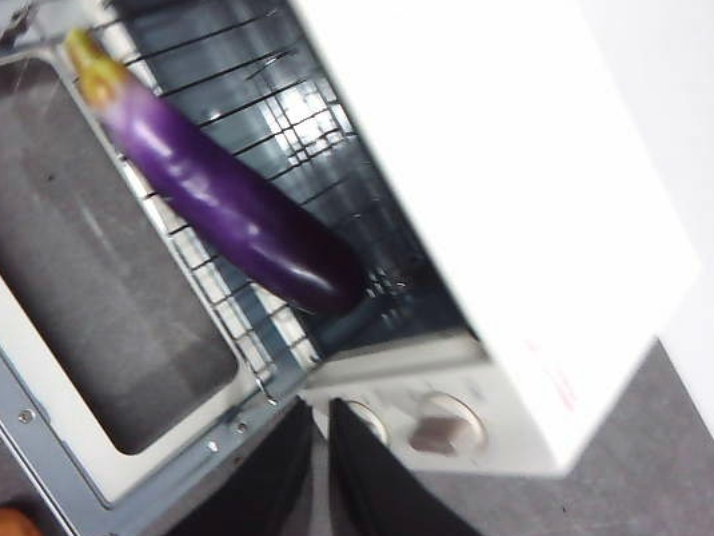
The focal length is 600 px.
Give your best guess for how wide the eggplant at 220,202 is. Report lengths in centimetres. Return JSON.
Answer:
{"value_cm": 4.1}
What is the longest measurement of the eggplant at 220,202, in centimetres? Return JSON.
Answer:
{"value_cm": 18.2}
